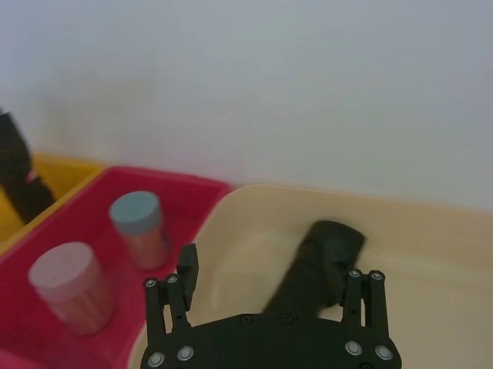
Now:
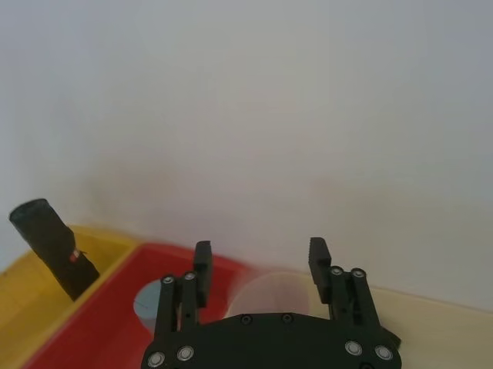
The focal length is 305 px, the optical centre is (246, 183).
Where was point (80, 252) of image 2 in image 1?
[37, 174]
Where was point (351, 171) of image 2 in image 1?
[335, 73]
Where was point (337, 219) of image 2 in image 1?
[316, 125]
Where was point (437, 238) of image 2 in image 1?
[402, 139]
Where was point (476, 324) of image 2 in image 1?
[426, 216]
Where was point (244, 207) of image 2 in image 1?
[225, 118]
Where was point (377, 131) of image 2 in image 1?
[363, 29]
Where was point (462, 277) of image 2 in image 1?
[418, 178]
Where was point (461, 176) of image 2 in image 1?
[429, 74]
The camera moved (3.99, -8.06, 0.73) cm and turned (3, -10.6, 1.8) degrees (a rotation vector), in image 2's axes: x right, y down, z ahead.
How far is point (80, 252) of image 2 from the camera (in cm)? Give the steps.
Same point in image 1: (37, 174)
Lens distortion: small
Corrected for the turn = (37, 174) rotated by (-3, 10.6, -1.8) degrees = (111, 195)
Disparity in y = 195 - 252 = -57 px
Pixels from centre = 195 - 183 = 12 px
Depth = (focal length * move down - pixels from centre * move ahead) / disparity = (305 * (-8.06) - 12 * 0.73) / (-57) = (-2458.3 - 8.76) / (-57) = -2467.06 / (-57) = 43.3 cm
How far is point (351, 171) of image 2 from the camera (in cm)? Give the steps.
Same point in image 1: (335, 73)
Lens distortion: small
Corrected for the turn = (335, 73) rotated by (-3, 10.6, -1.8) degrees = (395, 80)
Disparity in y = 80 - 171 = -91 px
Pixels from centre = 80 - 183 = -103 px
Depth = (focal length * move down - pixels from centre * move ahead) / disparity = (305 * (-8.06) - (-103) * 0.73) / (-91) = (-2458.3 - (-75.19)) / (-91) = -2383.11 / (-91) = 26.2 cm
